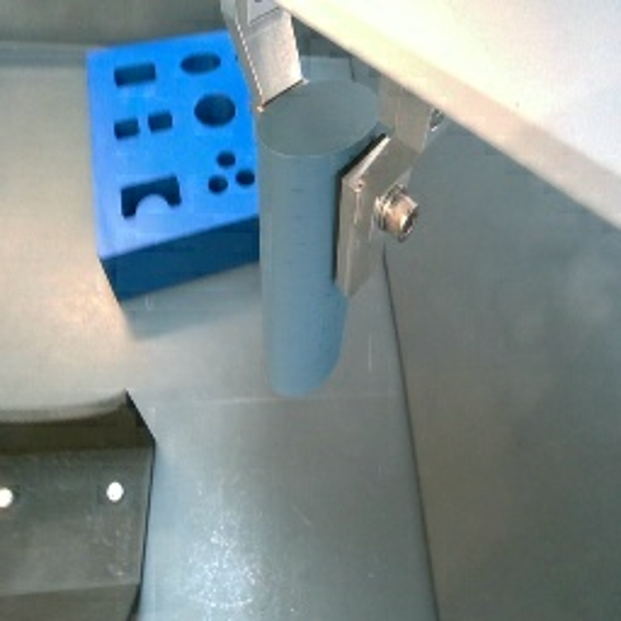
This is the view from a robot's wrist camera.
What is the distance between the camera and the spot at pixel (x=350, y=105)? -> Roughly 11.7 centimeters.
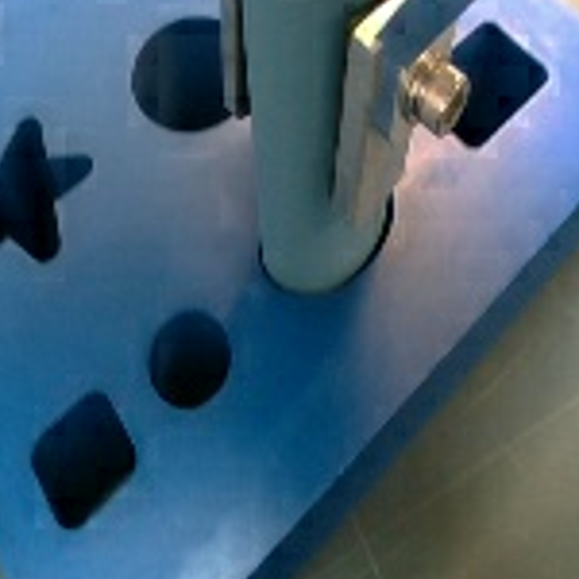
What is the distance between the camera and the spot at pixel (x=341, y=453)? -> Roughly 15.3 centimeters.
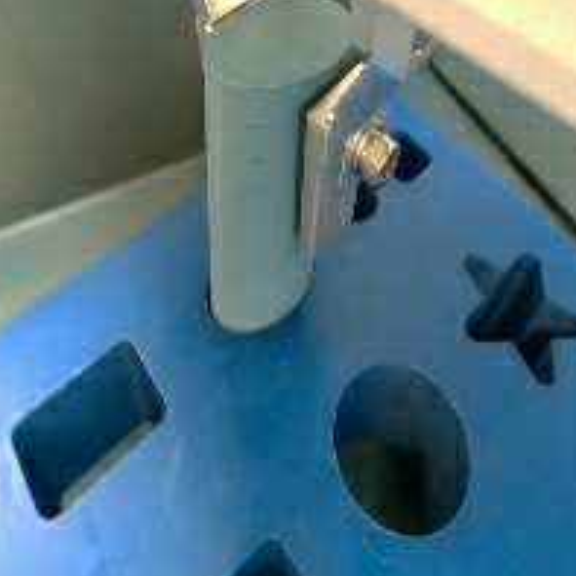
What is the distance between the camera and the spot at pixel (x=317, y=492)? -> Roughly 13.7 centimeters.
